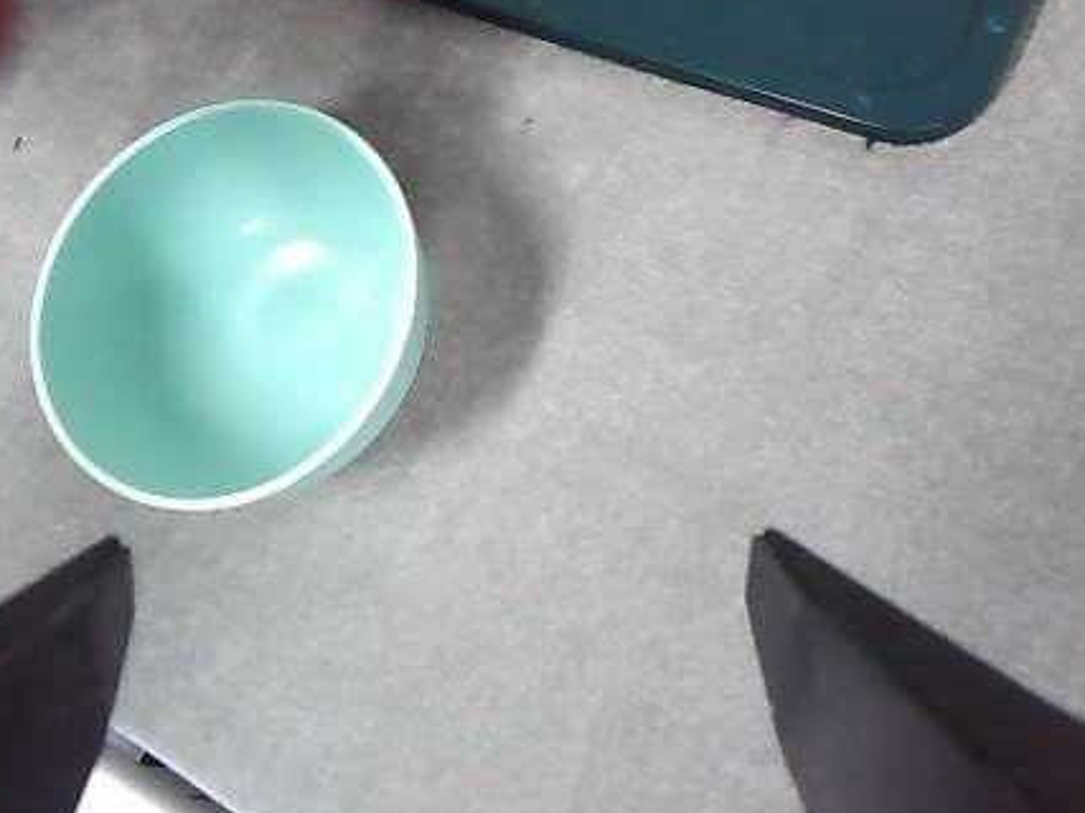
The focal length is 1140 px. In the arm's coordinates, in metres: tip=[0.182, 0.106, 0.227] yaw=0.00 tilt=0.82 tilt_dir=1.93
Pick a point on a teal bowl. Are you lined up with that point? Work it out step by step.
Teal bowl: at (229, 313)
Spot straight below the gripper: (710, 687)
Gap right in the picture: about -0.143 m
Gap up in the picture: about 0.114 m
Picture right, in the arm's axes = (cos(yaw), sin(yaw)) = (cos(0.00), sin(0.00)) = (1.000, 0.000)
Picture up, in the arm's axes = (-sin(yaw), cos(yaw)) = (0.000, 1.000)
Move = gap right * picture right + gap up * picture up = -0.143 * (1.000, 0.000) + 0.114 * (0.000, 1.000) = (-0.143, 0.114) m
Target = tip + move = (0.182, 0.106) + (-0.143, 0.114) = (0.039, 0.220) m
Length of the move = sqrt((-0.143)^2 + 0.114^2) = 0.183 m
Lined up (within 0.02 m)? 0.183 >= 0.02, so no
